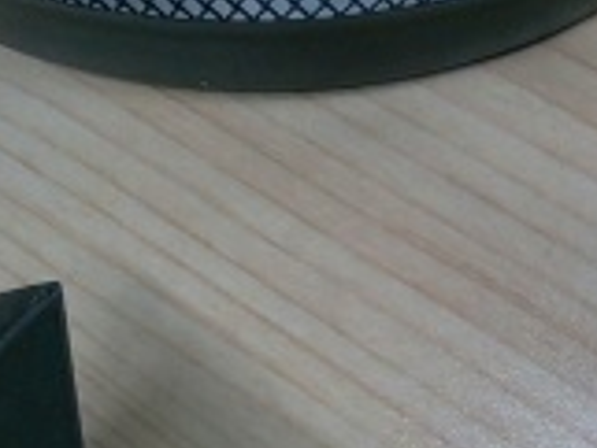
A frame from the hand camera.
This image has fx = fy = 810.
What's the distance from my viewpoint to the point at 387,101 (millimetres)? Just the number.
120
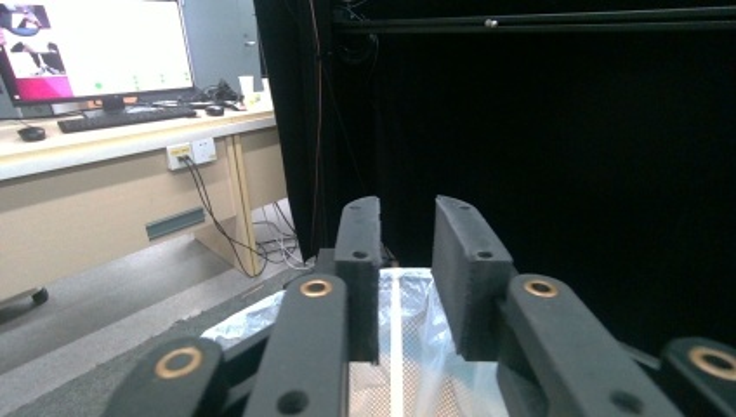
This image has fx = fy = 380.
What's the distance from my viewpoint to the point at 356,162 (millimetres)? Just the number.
1433
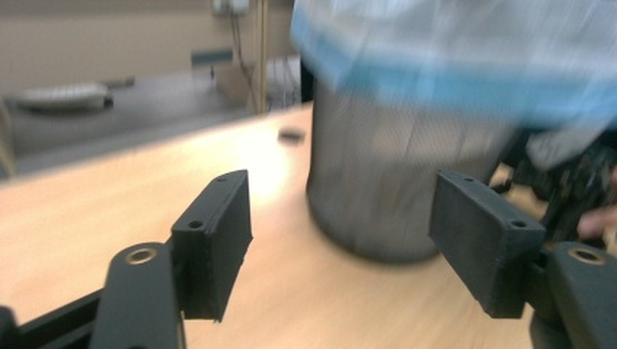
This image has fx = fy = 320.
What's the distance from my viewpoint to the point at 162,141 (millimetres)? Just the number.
1556
